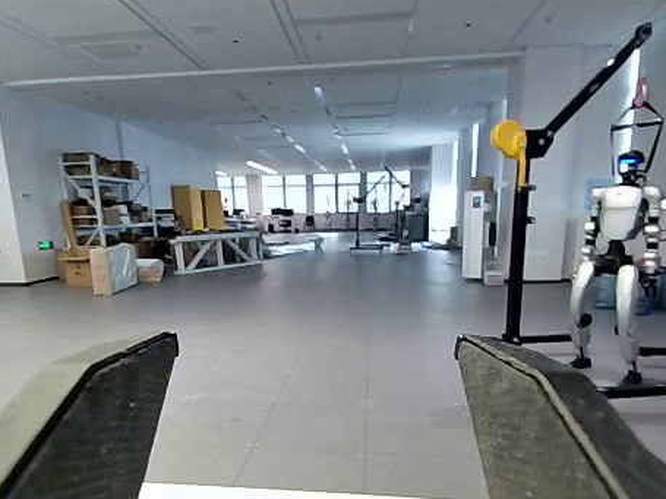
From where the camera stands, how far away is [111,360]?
7.2 centimetres

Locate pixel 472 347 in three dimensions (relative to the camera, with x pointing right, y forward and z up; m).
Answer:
(0.030, 0.095, -0.021)

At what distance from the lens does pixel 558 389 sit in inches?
2.59

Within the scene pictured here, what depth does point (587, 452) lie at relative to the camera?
5.9 cm

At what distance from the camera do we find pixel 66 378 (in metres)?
0.06

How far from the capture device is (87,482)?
61 mm

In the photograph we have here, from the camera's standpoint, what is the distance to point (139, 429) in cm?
7.9

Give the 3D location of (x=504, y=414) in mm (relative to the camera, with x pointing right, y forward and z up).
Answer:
(31, 77, -30)

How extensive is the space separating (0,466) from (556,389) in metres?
0.07

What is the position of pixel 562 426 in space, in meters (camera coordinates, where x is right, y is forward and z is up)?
(0.033, 0.062, -0.026)

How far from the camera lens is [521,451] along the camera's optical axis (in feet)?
0.23

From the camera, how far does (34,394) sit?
0.06m

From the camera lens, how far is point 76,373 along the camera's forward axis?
0.07 meters
